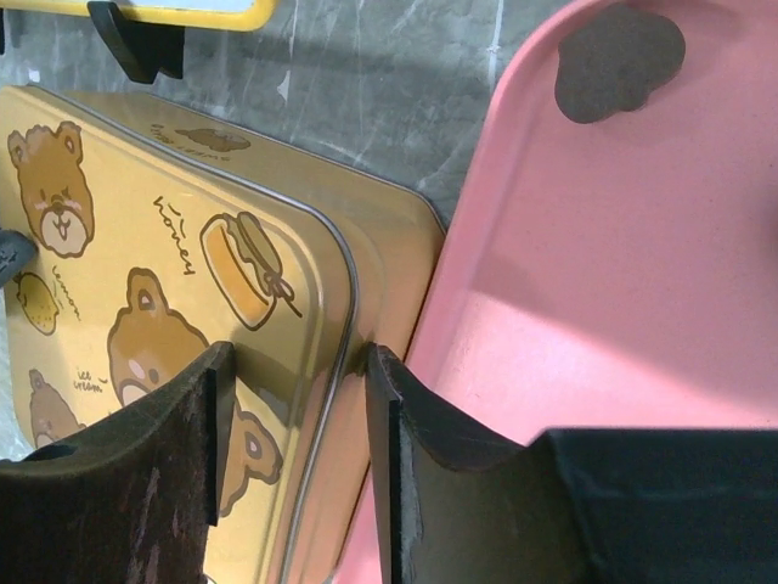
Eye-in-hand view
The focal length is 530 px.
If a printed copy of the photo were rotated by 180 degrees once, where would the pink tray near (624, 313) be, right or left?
left
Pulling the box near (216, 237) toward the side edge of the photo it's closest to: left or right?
left
